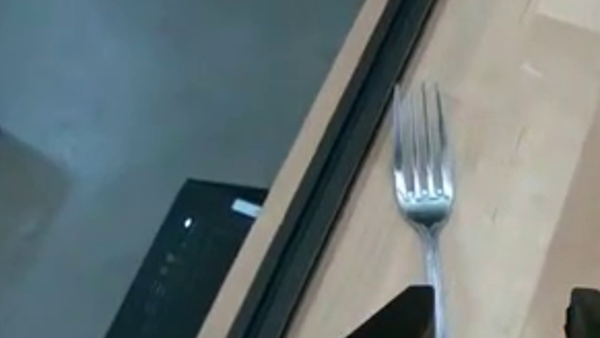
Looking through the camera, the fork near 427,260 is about 31 centimetres away.
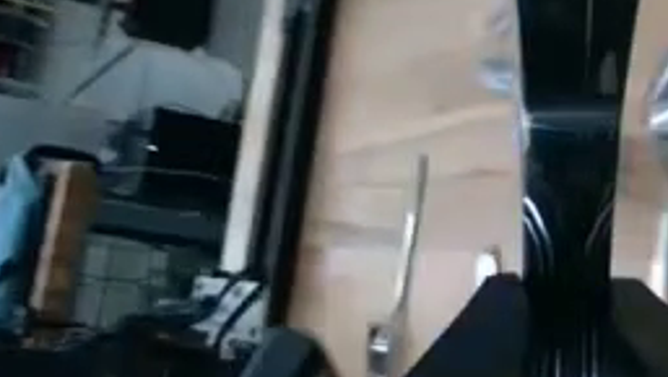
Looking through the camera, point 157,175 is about 273 centimetres away.
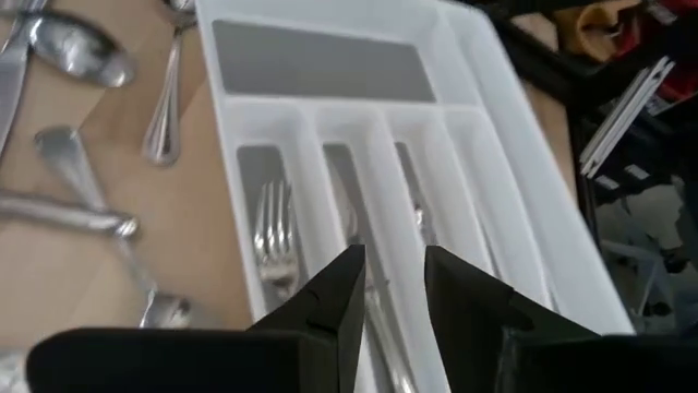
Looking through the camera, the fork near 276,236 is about 23 centimetres away.
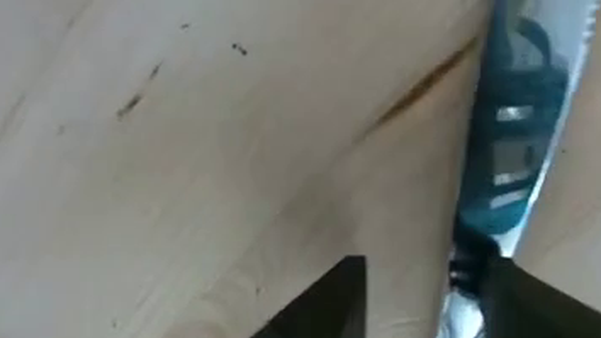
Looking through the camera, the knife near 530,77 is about 10 centimetres away.
